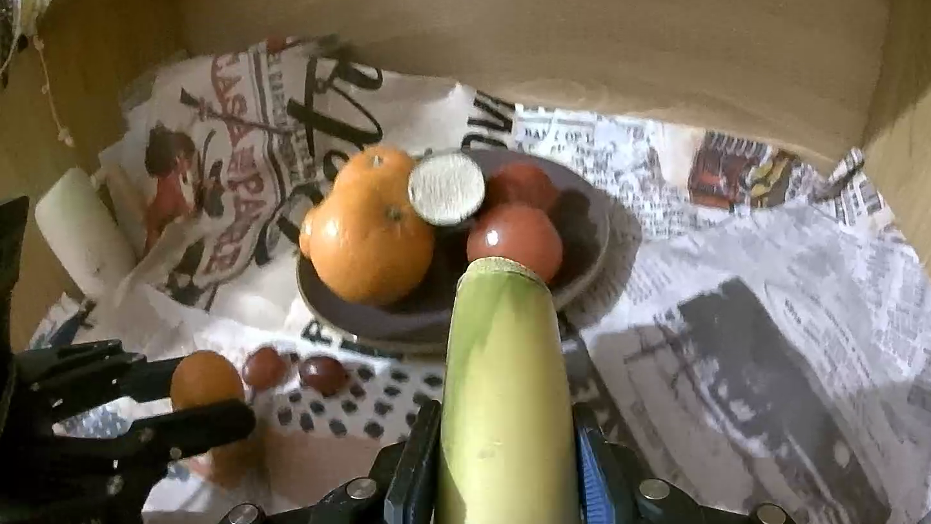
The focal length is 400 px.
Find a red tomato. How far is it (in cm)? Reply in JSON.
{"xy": [516, 231], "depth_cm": 18.4}
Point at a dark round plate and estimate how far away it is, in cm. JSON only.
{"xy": [416, 324], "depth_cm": 20.1}
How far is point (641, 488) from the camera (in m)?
0.077
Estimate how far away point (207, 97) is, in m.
0.247
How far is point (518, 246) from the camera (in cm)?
18.3
